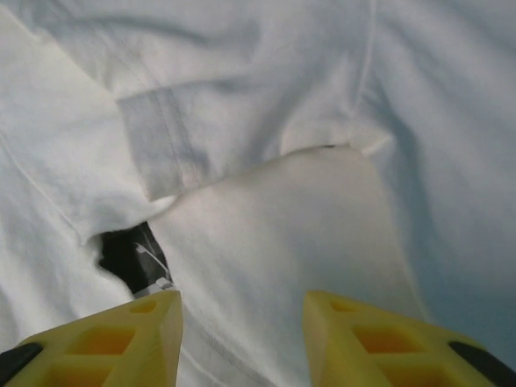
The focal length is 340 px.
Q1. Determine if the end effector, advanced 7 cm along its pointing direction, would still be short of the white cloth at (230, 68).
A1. Yes

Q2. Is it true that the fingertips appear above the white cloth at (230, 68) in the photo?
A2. No

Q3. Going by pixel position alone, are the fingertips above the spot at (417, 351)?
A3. Yes

